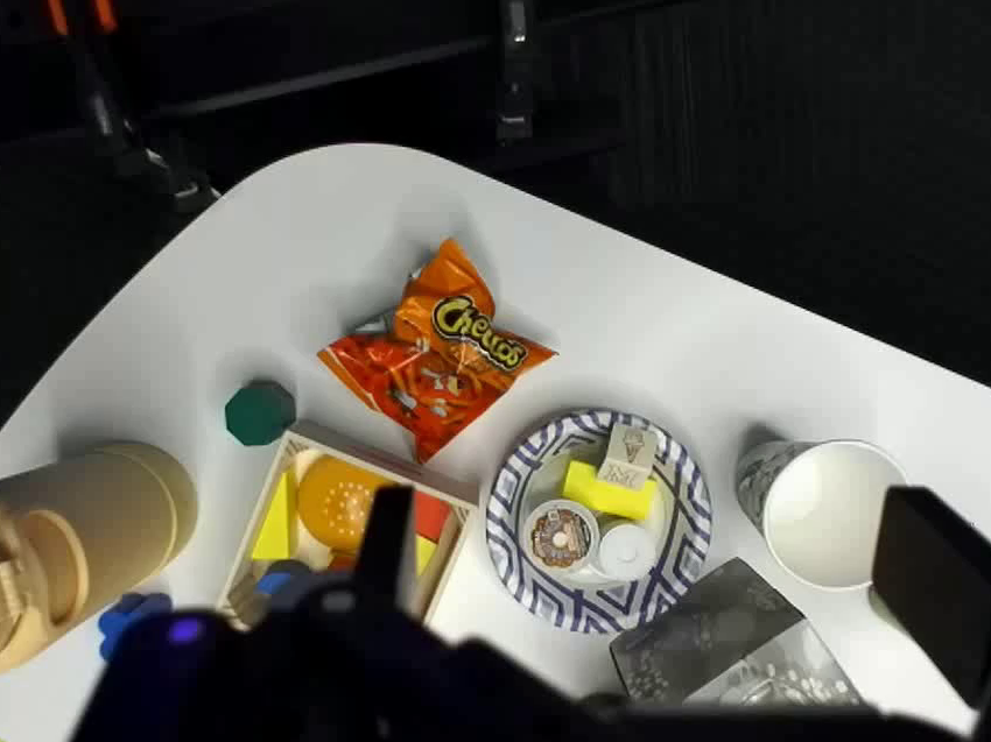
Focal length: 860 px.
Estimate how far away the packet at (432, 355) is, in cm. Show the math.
Actual size ≈ 10.9 cm
Opposite edges: (372, 409), (494, 302)
Apparent size = √((494 − 372)² + (409 − 302)²) = 162 px
Distance from the camera = focal length × actual size ÷ apparent size = 860 × 10.9 ÷ 162 = 57.9 cm
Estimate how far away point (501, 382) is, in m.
0.576
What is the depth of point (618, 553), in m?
0.572
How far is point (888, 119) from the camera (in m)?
1.247
